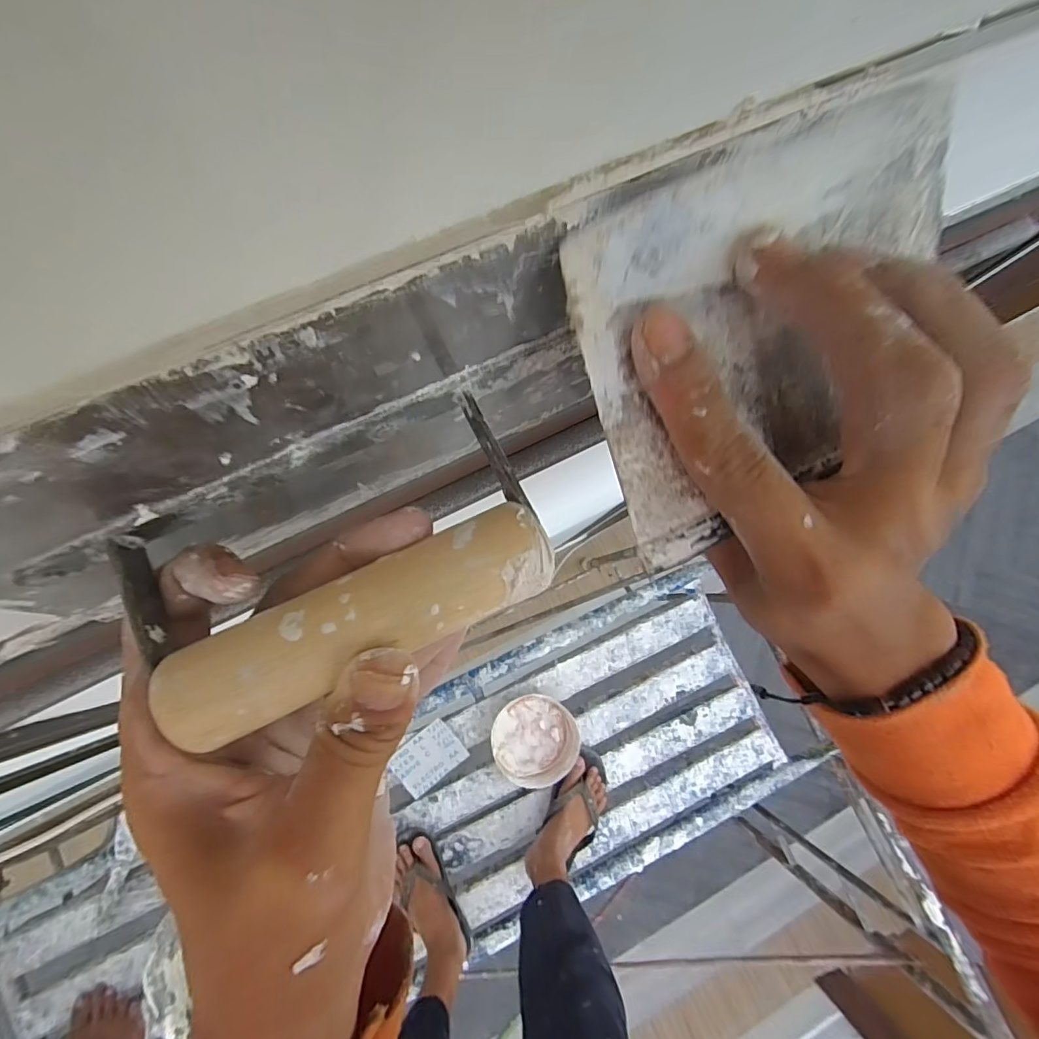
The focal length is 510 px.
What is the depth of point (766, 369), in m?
0.139
